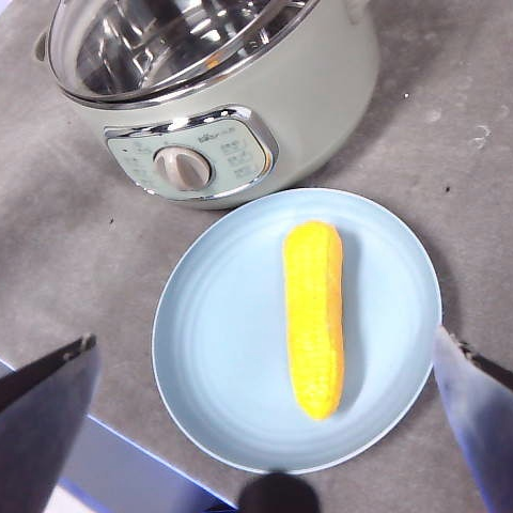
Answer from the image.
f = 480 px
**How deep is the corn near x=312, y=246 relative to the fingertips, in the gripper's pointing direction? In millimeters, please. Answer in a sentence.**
In the gripper's forward direction, the gap from the tips to the corn near x=312, y=246 measures 188 millimeters.

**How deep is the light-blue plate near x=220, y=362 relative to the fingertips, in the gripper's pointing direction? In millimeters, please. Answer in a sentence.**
In the gripper's forward direction, the gap from the tips to the light-blue plate near x=220, y=362 measures 179 millimeters.

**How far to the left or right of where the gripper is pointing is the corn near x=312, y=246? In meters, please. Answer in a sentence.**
Laterally, the corn near x=312, y=246 lies away from the gripper tips by 0.03 meters right.

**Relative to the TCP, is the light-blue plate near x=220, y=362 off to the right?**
No

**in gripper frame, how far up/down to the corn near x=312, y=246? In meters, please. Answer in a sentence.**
For the arm to point straight at the corn near x=312, y=246, its up/down shift in the gripper's frame is 0.04 meters down.

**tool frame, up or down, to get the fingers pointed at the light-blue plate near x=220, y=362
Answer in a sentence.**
In the tool frame, the vertical direction toward the light-blue plate near x=220, y=362 is down.

